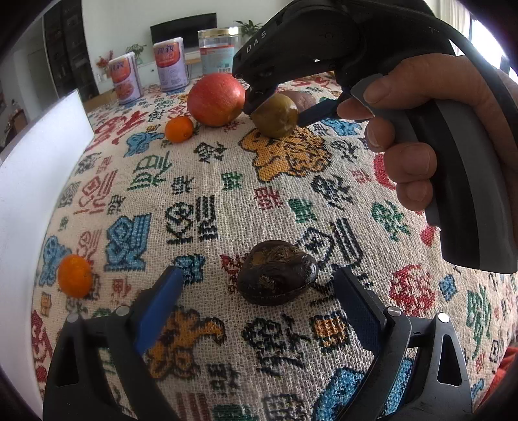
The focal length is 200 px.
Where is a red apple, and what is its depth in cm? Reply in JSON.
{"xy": [216, 98], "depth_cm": 18.2}
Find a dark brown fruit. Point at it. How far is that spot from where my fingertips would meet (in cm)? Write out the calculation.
Where the fingertips would meet: pixel (256, 266), depth ~ 13.1 cm
Dark brown fruit: pixel (275, 272), depth ~ 9.0 cm
Ahead = object depth - fingertip depth = 9.0 - 13.1 = -4.1 cm
Right of the fingertips ~ 0.9 cm
Down from the fingertips ~ -0.8 cm
Total distance = sqrt(ahead**2 + right**2 + down**2) = sqrt((-4.1)**2 + 0.9**2 + (-0.8)**2) = 4.3 cm
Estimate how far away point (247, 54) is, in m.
0.09
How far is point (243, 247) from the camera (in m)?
0.13
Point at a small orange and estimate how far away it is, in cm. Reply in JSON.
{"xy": [180, 127], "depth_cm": 19.3}
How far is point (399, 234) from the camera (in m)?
0.13
